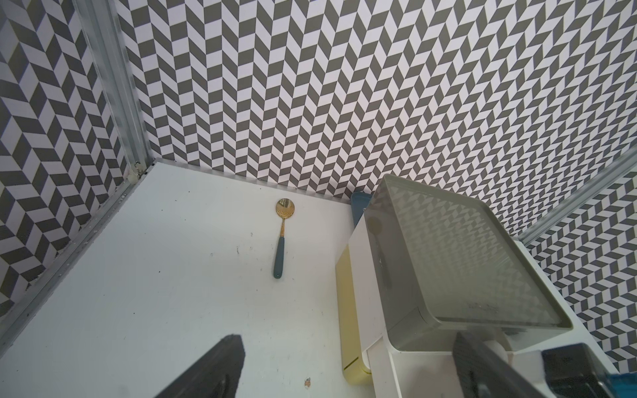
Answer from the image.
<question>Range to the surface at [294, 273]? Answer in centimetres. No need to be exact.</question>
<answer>42 centimetres.</answer>
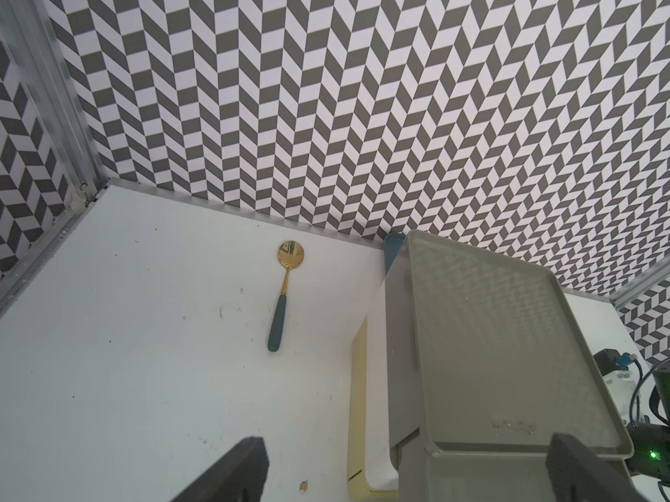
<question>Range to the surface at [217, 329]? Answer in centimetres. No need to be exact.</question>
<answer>43 centimetres.</answer>
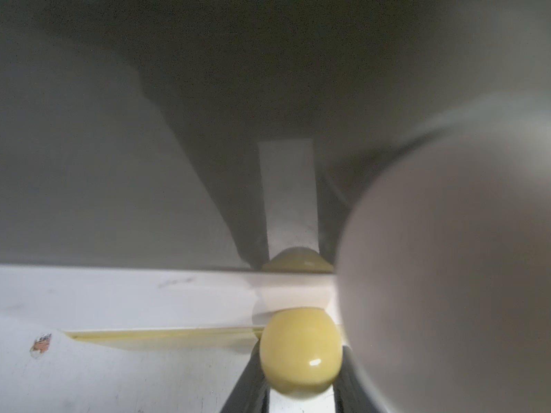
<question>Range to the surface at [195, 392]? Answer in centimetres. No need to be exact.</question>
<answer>15 centimetres.</answer>
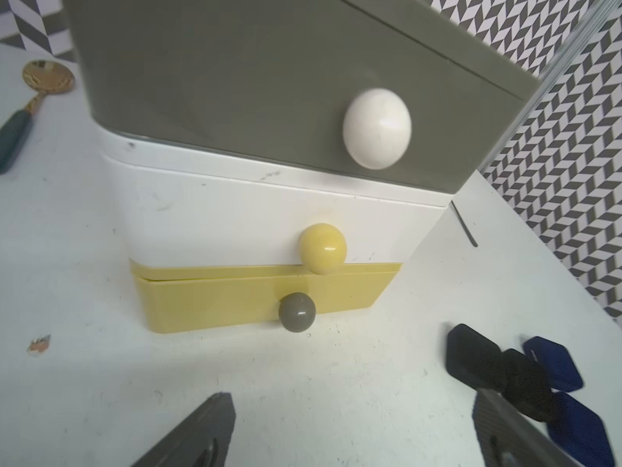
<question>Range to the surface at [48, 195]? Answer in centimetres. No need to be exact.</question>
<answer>26 centimetres.</answer>
